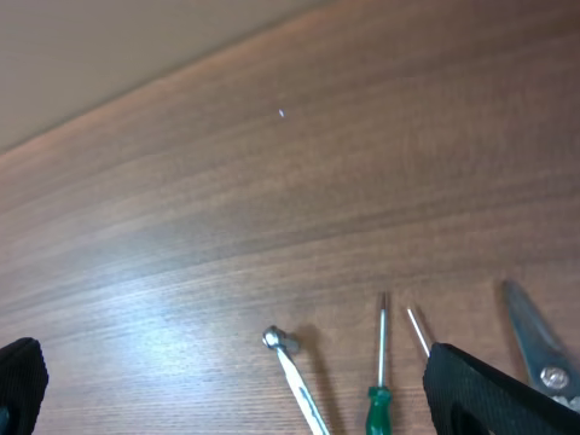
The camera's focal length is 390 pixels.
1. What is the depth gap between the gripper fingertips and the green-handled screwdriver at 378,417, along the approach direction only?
11cm
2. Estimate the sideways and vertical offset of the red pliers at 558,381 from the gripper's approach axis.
right 19cm; down 11cm
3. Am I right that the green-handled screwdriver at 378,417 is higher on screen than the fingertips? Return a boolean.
false
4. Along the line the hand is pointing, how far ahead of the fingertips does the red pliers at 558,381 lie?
9cm
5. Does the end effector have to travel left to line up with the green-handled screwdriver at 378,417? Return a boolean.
false
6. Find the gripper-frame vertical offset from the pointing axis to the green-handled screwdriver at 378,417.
down 16cm
